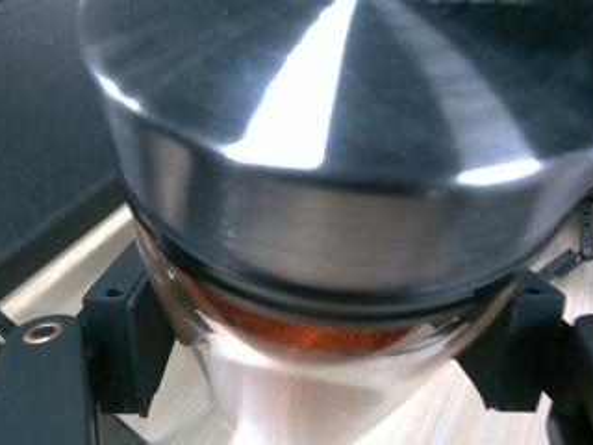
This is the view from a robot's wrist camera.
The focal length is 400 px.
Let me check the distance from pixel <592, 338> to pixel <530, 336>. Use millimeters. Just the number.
10
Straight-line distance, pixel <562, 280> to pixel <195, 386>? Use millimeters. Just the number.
352
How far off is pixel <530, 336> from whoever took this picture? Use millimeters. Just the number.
75
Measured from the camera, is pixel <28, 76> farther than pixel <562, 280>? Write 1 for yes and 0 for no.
0
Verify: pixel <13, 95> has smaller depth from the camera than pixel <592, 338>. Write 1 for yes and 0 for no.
0
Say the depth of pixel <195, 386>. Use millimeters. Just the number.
324
